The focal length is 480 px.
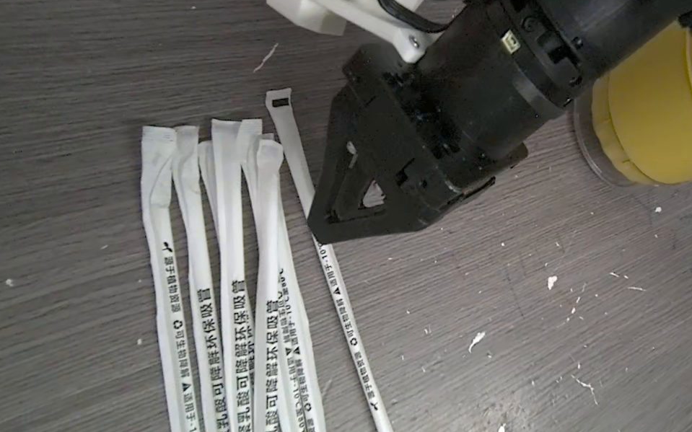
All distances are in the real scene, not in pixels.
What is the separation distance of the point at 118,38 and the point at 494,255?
248mm

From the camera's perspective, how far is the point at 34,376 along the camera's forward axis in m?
0.257

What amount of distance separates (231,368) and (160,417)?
0.119 ft

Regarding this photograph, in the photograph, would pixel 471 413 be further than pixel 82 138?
Yes

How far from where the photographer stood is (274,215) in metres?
0.285

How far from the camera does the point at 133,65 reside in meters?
0.284

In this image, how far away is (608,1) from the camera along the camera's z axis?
0.145 m

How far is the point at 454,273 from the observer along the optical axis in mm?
316

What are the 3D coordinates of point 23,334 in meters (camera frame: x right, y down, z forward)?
(-0.137, 0.049, 0.259)

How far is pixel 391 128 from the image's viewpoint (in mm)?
184

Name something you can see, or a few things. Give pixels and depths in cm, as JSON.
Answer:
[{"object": "laid-out straws", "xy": [222, 314], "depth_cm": 27.3}]

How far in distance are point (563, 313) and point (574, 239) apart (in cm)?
5.5

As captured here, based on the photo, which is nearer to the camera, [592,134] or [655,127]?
[655,127]

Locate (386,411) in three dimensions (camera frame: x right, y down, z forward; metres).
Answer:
(0.027, 0.109, 0.293)

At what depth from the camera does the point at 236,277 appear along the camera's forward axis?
27.5 centimetres

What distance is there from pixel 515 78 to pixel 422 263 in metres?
0.162

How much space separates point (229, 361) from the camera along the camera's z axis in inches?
10.66
